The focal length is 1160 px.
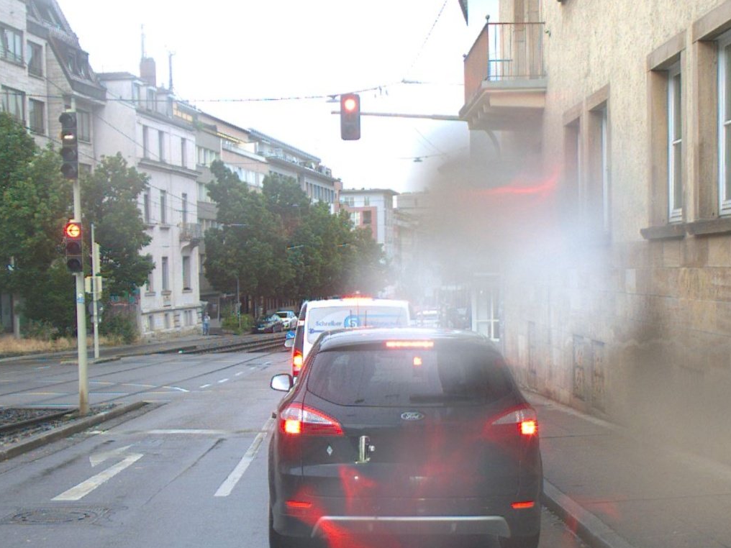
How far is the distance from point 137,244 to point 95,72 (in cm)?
1393

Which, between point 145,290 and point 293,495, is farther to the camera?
point 145,290

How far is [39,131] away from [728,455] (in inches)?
2445

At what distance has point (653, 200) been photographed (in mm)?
13722

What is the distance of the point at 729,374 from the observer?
11041 millimetres

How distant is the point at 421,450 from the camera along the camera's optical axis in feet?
22.6

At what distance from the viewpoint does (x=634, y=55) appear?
47.6 feet

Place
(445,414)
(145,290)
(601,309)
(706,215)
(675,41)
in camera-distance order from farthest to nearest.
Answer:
(145,290)
(601,309)
(675,41)
(706,215)
(445,414)

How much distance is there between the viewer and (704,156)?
11738 mm

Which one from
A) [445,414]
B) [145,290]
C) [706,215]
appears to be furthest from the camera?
[145,290]

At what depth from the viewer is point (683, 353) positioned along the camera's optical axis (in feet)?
41.3

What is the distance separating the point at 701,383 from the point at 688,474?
2151mm

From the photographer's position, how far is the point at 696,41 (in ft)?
39.3

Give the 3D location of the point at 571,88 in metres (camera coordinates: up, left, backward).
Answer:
(2.78, -3.24, -18.36)

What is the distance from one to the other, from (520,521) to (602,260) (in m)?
9.97

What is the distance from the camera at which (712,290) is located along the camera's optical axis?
37.8 ft

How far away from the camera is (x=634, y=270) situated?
14552 mm

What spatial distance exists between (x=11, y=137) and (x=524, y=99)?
131ft

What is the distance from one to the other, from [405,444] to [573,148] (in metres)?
12.6

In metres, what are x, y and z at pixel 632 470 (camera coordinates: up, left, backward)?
(-1.74, -2.47, -10.69)

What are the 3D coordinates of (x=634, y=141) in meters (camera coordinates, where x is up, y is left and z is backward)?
(1.59, -3.37, -14.62)

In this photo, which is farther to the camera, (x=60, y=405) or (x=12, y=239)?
(x=12, y=239)

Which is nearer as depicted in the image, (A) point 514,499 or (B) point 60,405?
(A) point 514,499
